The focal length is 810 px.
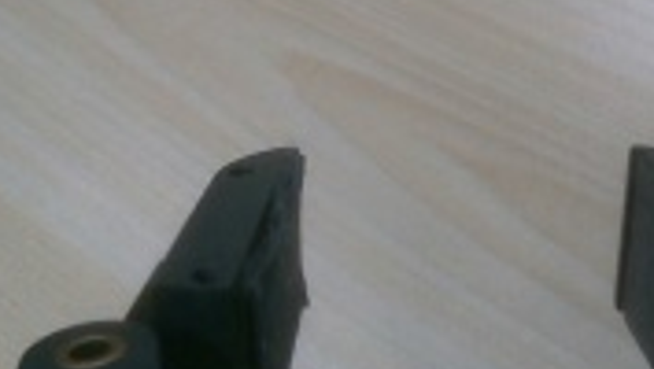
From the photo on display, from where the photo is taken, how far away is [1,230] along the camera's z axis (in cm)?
17.1

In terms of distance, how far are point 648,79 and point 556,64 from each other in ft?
0.07

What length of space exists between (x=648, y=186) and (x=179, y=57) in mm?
128

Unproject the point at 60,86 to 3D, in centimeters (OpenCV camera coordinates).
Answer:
(-6.2, -2.3, 19.3)

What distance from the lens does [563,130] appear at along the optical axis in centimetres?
17.0

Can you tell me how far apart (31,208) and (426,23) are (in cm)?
9.8

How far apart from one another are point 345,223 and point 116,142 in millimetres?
56

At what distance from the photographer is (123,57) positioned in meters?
0.20

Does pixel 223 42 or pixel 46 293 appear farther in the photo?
pixel 223 42

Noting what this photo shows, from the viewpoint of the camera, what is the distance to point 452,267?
155 mm

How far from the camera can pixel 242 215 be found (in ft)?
0.28

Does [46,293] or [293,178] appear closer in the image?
[293,178]

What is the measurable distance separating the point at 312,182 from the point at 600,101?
0.217 feet

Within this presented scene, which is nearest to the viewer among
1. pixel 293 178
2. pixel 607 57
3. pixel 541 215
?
pixel 293 178

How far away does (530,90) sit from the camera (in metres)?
0.18

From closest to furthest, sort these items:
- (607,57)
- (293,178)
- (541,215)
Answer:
(293,178), (541,215), (607,57)

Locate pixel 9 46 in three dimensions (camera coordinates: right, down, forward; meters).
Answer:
(-0.077, -0.034, 0.202)

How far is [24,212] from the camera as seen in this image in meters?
0.17

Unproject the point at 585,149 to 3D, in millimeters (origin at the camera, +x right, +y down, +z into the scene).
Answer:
(55, -8, 167)

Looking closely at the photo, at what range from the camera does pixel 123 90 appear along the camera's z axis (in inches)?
7.46

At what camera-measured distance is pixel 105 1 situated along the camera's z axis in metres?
0.21
